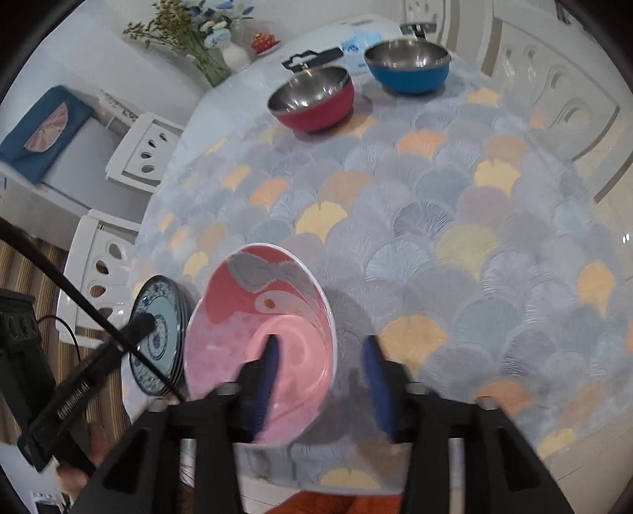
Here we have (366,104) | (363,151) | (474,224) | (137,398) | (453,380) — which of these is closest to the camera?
(453,380)

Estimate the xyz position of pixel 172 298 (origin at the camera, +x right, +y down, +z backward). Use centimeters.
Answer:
(-19.6, 2.4, -28.5)

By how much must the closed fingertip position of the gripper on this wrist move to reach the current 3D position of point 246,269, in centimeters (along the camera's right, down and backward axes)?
(-5.7, -4.5, -5.4)

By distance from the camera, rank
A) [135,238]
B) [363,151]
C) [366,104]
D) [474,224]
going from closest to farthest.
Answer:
[474,224], [363,151], [366,104], [135,238]

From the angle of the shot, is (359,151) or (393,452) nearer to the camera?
(393,452)

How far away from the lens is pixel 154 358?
0.28 meters

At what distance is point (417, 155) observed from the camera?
0.707 ft

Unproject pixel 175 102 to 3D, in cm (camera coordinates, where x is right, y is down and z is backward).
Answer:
(-57.6, -71.4, -65.5)

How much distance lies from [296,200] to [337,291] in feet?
0.39

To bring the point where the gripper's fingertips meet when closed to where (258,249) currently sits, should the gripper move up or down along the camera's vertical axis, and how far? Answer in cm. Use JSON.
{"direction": "up", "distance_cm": 5.8}

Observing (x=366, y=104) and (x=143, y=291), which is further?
(x=143, y=291)

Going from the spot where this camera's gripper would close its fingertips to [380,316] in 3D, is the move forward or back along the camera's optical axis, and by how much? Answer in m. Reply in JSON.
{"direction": "forward", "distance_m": 0.060}

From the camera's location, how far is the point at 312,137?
0.29 meters

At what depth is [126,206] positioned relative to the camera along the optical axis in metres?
0.56

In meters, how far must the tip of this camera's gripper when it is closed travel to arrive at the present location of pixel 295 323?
0.09

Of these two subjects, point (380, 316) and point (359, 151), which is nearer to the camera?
point (380, 316)

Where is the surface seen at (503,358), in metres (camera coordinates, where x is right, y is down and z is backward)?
(0.138, 0.058, -0.136)

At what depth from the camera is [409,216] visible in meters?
0.20

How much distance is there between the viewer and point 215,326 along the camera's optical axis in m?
0.20

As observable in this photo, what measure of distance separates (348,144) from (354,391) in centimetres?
26.5

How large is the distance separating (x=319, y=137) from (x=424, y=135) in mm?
137

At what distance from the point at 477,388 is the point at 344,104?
0.33 metres

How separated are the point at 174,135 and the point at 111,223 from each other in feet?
1.46

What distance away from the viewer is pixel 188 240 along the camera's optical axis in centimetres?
34.0

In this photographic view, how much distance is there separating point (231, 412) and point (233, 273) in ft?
0.43

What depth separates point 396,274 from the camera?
0.636 feet

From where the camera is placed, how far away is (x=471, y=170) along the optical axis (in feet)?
0.61
